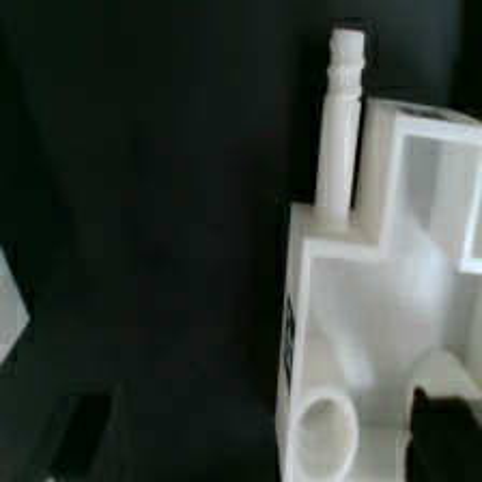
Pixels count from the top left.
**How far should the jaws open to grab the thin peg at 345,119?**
roughly 1.5 cm

